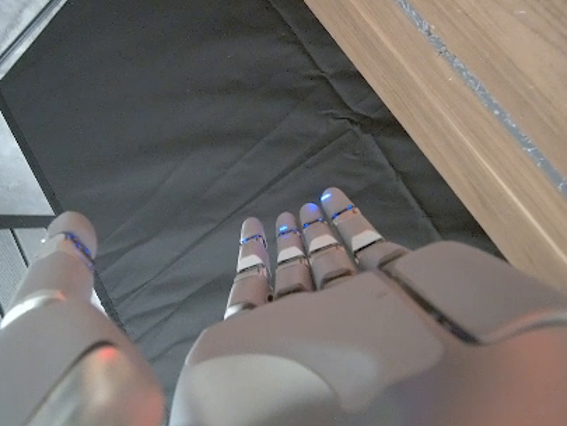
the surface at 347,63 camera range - 25.8 in
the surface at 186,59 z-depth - 28.9 in
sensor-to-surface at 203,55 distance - 28.5 in
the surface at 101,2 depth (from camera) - 31.0 in
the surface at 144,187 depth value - 30.3 in
